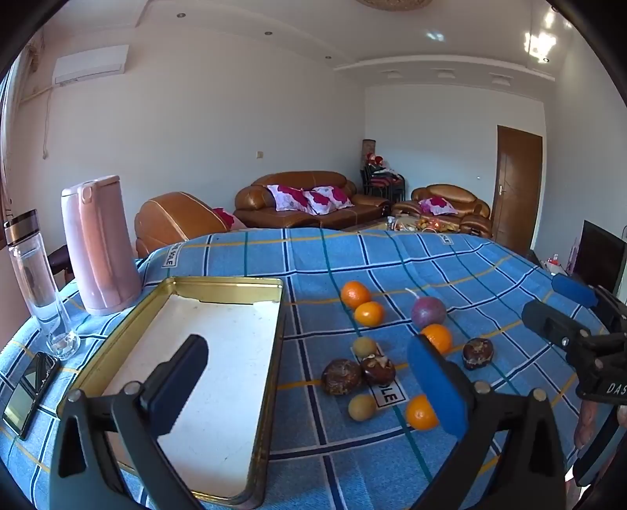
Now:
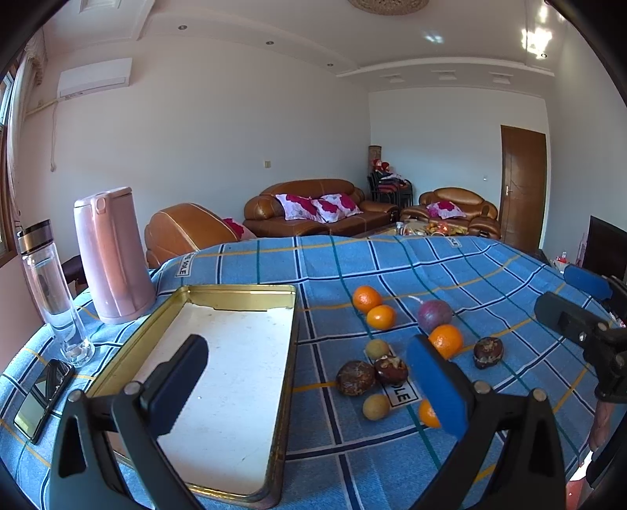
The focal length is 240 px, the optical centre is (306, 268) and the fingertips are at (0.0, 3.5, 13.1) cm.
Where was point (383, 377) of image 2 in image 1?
[370, 377]
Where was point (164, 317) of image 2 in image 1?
[149, 309]
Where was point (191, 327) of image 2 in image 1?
[176, 320]
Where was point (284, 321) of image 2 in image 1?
[270, 316]
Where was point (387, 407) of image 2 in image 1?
[373, 408]
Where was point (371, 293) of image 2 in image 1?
[359, 288]
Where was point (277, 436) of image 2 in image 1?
[260, 437]
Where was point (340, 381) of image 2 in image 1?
[325, 380]
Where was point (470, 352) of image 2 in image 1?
[460, 353]
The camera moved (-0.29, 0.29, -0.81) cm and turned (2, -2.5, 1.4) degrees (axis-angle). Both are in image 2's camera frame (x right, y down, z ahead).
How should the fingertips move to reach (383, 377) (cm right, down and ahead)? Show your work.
Same point in image 1: (370, 377)
Lens distortion: too large to triangulate
Depth by eye: about 21.5 cm
Right of the camera: about 7.7 cm
Down from the camera: about 11.0 cm
From the fingertips = (right, down, depth) - fingertips = (7.7, 11.0, 21.5) - (0.0, 3.5, 13.1) = (7.7, 7.5, 8.4) cm
If I closed now, would that point be between the fingertips? no
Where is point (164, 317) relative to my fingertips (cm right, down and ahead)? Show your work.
Same point in image 1: (149, 309)
Lens distortion: too large to triangulate
Depth by eye: about 30.0 cm
Right of the camera: about -20.7 cm
Down from the camera: about 7.2 cm
From the fingertips = (right, down, depth) - fingertips = (-20.7, 7.2, 30.0) - (0.0, 3.5, 13.1) = (-20.7, 3.7, 16.9) cm
If I closed now, would that point be between the fingertips? no
